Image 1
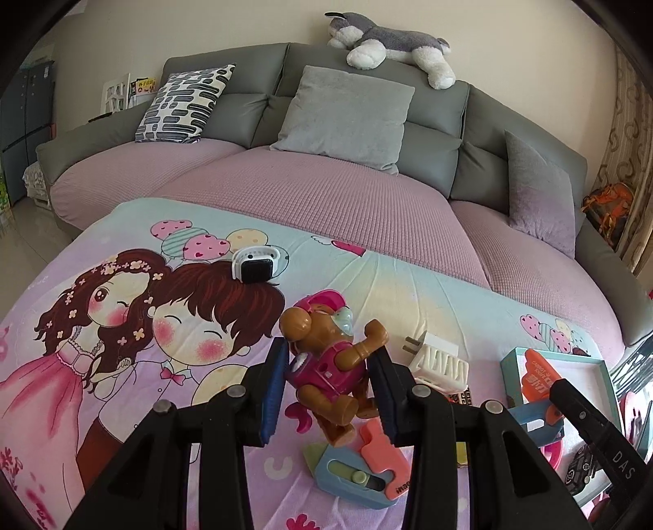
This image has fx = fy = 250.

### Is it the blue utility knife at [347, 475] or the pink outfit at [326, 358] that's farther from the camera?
the blue utility knife

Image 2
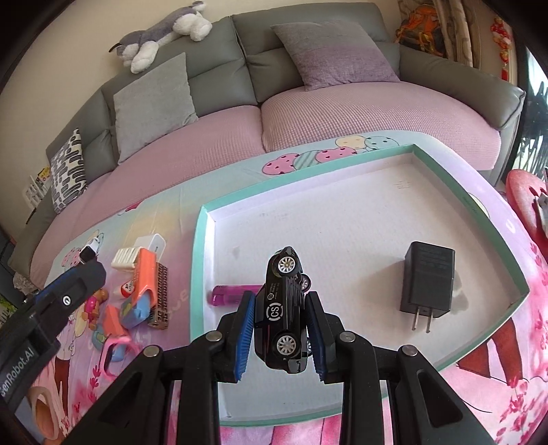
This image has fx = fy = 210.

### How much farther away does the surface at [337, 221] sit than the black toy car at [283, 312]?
around 10.9 cm

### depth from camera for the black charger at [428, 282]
around 12.1 cm

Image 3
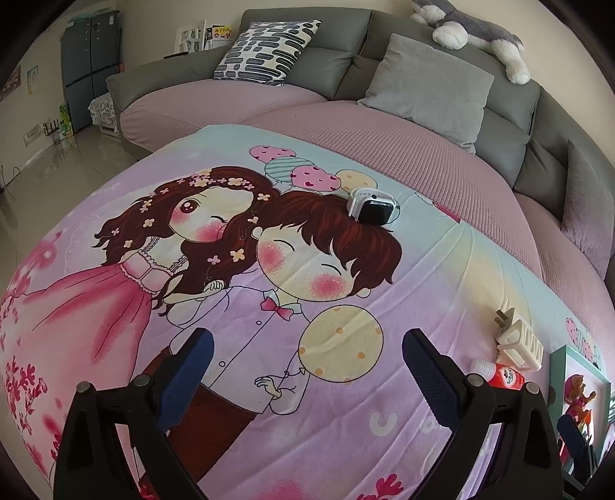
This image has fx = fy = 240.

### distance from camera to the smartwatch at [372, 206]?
around 23.3 cm

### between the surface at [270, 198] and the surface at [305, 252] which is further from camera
the surface at [270, 198]

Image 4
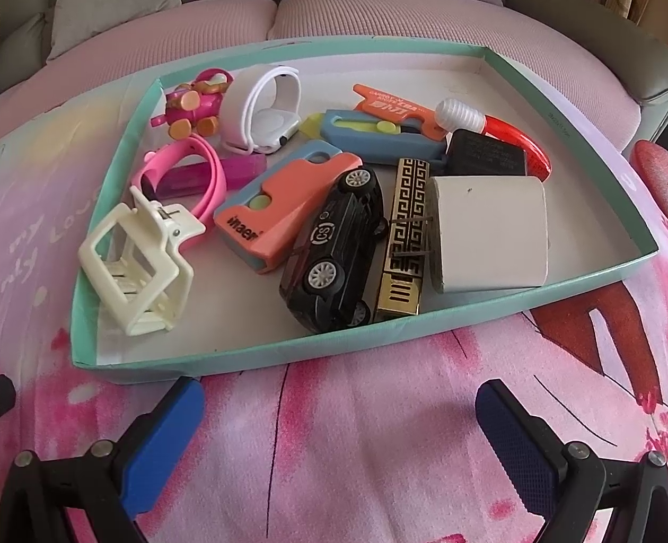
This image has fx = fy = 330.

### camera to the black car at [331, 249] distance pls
around 11.0 cm

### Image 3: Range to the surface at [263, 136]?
around 35.1 cm

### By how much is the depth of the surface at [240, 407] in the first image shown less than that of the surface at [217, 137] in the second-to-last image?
26.4 cm

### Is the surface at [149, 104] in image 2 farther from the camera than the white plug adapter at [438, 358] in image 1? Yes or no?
yes

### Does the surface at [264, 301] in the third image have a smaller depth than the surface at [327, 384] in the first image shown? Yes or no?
no

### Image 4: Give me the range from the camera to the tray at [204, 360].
around 9.6 cm

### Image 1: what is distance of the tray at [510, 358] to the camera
around 22.4 cm

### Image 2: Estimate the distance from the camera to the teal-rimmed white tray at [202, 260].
around 20.5 cm

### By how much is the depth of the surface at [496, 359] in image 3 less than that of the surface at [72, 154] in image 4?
4.3 cm

